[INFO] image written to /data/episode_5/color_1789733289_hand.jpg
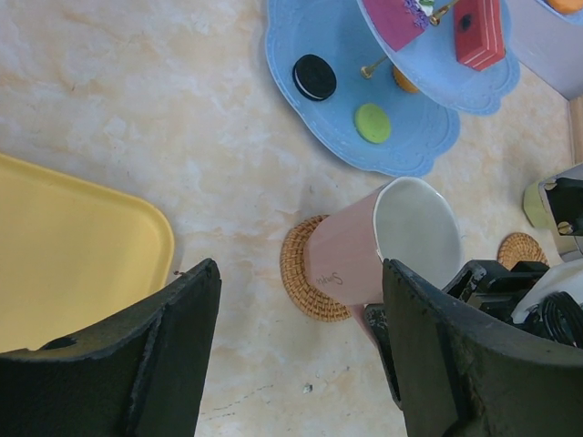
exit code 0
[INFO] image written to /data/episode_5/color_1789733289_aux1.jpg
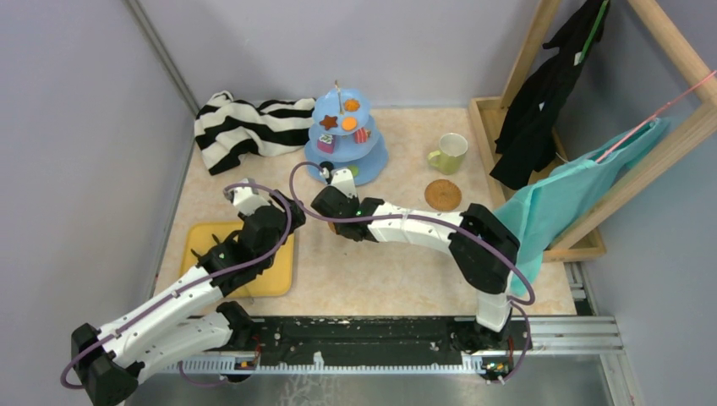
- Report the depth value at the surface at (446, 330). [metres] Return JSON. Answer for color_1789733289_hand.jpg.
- {"estimate_m": 0.084}
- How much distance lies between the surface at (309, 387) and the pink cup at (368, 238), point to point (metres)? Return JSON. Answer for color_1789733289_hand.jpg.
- {"estimate_m": 0.159}
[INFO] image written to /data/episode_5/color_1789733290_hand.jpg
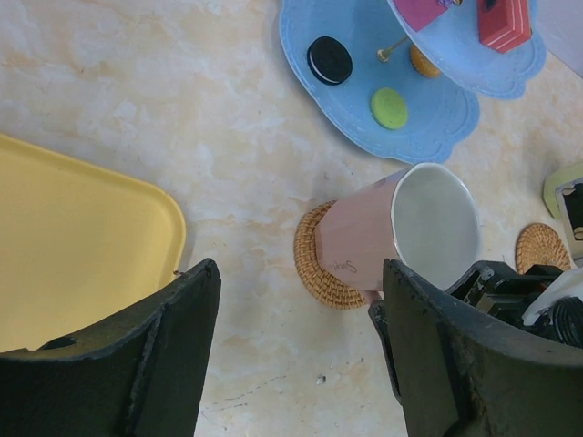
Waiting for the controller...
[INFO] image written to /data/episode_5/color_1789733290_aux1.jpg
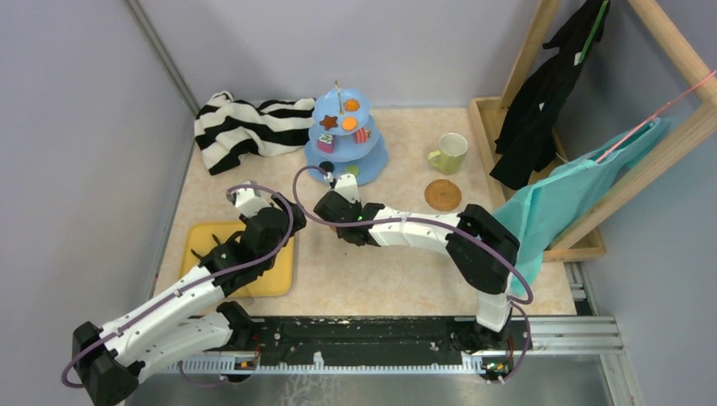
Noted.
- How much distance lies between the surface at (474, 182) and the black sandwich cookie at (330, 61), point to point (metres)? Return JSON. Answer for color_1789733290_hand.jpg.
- {"estimate_m": 0.224}
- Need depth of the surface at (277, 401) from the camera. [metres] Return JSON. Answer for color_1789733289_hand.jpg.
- {"estimate_m": 0.314}
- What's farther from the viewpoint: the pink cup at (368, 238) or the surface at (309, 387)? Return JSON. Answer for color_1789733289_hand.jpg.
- {"estimate": "surface at (309, 387)"}
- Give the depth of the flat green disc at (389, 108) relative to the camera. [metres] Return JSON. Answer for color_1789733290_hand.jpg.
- {"estimate_m": 0.401}
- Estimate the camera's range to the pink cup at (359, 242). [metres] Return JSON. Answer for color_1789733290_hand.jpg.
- {"estimate_m": 0.260}
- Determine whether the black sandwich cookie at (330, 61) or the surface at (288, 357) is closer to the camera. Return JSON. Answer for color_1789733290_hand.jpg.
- {"estimate": "surface at (288, 357)"}
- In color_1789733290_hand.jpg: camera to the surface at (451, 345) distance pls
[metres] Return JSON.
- {"estimate_m": 0.081}
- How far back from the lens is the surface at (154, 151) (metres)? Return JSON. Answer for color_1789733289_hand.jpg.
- {"estimate_m": 0.313}
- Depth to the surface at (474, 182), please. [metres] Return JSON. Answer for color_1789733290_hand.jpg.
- {"estimate_m": 0.457}
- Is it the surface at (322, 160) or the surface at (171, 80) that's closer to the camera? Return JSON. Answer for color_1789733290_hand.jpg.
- {"estimate": "surface at (171, 80)"}
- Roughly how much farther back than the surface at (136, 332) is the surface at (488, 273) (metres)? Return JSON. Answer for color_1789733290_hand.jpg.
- {"estimate_m": 0.112}
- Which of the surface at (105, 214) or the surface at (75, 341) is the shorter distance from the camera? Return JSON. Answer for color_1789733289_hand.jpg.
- {"estimate": "surface at (75, 341)"}
